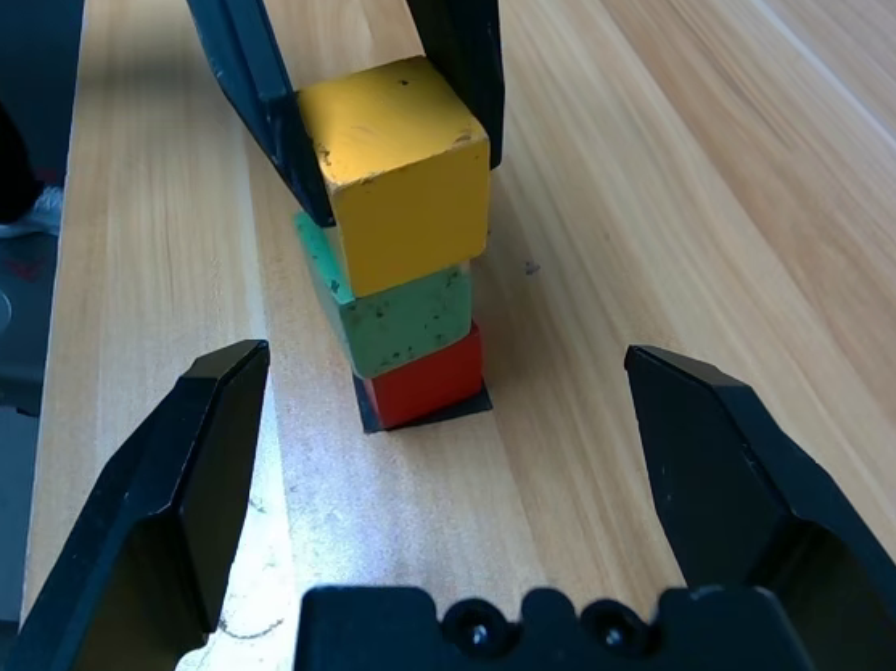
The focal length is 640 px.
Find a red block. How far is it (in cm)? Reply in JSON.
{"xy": [427, 378], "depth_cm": 22.0}
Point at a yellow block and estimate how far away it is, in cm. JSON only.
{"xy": [393, 156], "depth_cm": 15.3}
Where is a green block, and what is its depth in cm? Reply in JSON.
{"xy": [399, 306], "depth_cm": 18.6}
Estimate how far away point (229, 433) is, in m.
0.103
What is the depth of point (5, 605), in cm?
95.5
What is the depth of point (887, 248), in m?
0.262
